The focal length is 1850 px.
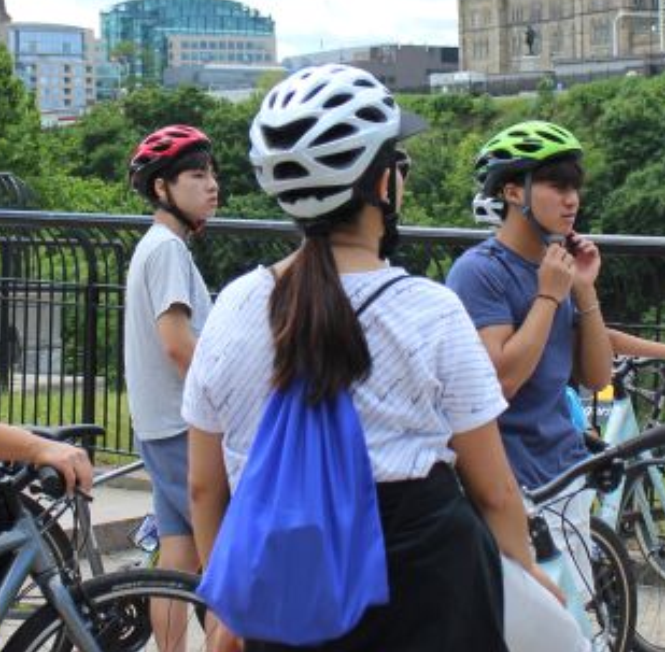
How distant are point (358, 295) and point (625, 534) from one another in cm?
421

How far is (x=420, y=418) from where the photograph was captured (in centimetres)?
304

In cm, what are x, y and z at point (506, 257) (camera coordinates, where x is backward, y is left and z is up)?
(-495, -47, 18)

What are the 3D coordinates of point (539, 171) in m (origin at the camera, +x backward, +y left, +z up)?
(-5.04, -0.57, 0.42)

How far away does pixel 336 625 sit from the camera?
2.91 metres

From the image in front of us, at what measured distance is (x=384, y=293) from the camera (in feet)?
10.1

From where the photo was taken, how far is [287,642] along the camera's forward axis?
2.97 m

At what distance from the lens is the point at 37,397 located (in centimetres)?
1112

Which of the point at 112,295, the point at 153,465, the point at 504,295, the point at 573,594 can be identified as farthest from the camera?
the point at 112,295

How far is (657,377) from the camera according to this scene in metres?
7.64

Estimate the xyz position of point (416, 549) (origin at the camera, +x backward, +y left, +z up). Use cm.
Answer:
(-300, -14, -36)

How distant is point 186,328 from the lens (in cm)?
587

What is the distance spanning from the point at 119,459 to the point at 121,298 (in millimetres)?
932

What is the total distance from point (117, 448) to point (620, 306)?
3.33 m

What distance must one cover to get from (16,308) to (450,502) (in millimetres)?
8126

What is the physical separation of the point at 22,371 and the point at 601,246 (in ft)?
15.0

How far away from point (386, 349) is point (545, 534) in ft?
3.36

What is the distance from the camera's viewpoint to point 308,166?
3.11m

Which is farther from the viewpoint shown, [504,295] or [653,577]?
[653,577]

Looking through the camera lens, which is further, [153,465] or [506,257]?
[153,465]

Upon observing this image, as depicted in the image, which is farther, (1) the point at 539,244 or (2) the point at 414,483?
(1) the point at 539,244

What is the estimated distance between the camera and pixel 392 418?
3025 millimetres

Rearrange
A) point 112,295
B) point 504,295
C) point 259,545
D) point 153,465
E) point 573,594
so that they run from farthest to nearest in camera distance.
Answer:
point 112,295 → point 153,465 → point 504,295 → point 573,594 → point 259,545
